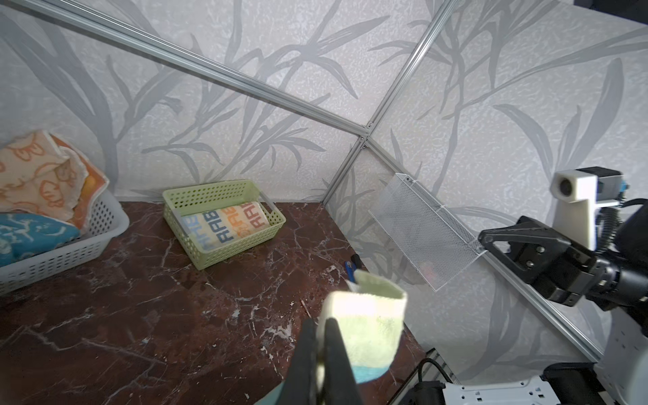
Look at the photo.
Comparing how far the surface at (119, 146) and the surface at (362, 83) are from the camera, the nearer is the surface at (119, 146).
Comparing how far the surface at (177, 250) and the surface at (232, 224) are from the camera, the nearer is the surface at (177, 250).
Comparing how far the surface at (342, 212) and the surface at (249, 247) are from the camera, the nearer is the surface at (249, 247).
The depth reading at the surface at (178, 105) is 0.57 m.
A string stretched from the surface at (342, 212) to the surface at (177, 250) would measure 0.71 m.
